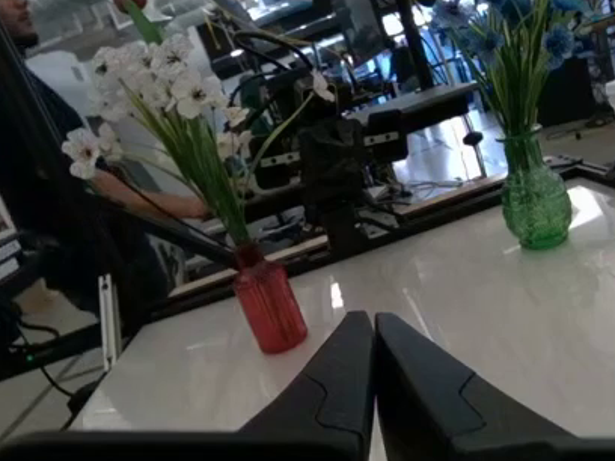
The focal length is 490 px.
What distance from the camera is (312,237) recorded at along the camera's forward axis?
866 mm

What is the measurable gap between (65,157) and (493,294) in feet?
2.03

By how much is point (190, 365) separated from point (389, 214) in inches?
15.38

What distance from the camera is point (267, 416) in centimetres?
6.2

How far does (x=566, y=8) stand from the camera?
44.7 cm

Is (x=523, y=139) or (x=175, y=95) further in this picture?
(x=523, y=139)

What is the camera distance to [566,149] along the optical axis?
3763 mm

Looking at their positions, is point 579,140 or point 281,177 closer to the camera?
point 281,177

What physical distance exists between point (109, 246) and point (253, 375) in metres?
0.37

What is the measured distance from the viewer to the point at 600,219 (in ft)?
1.83

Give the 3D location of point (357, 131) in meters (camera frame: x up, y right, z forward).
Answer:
(0.115, 0.060, 0.578)

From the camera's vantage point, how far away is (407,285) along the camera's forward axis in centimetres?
58.8

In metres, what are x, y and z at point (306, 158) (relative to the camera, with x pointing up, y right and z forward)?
(0.081, 0.000, 0.566)

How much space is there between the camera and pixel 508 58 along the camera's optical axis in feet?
1.57

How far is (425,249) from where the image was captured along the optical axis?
0.68m

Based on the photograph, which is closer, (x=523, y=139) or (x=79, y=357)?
(x=523, y=139)

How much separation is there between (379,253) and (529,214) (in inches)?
9.92

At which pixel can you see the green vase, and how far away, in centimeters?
[537,202], 52.3 centimeters
